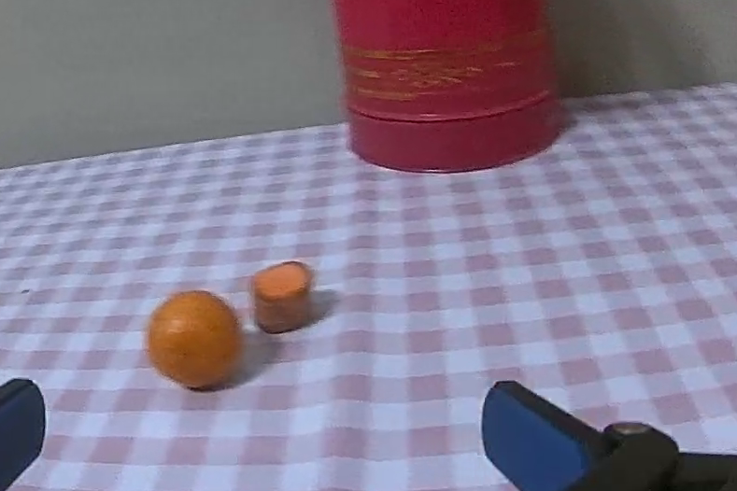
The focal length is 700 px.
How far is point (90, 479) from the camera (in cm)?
23.7
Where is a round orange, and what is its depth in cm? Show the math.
Pixel: (191, 331)
Edges: (195, 290), (195, 388)
Apparent size = 388 - 290 = 98 px
Physical size ≈ 3.9 cm
Depth = focal length × physical size / apparent size = 700 × 3.9 / 98 = 27.9 cm
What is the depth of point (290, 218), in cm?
40.6
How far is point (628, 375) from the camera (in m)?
0.229
